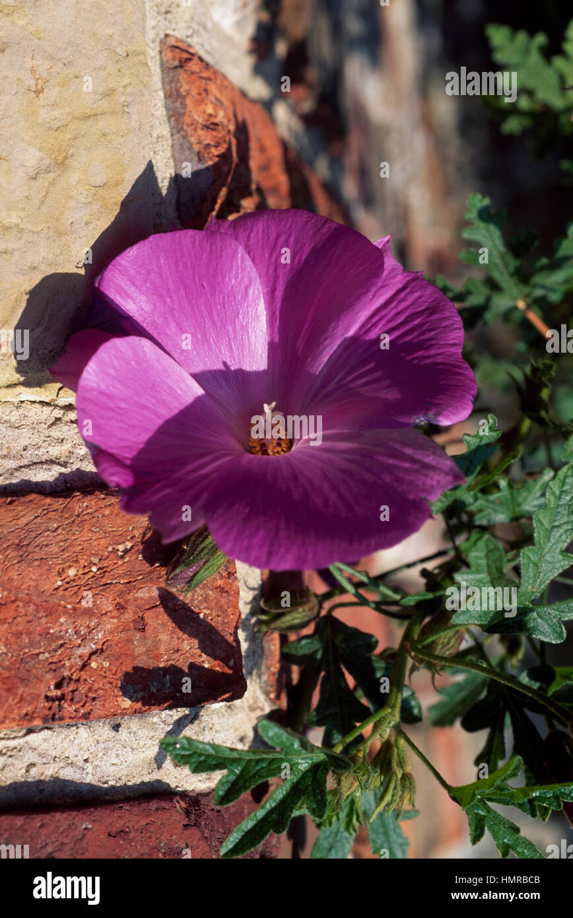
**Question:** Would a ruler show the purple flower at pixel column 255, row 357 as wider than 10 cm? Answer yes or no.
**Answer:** no

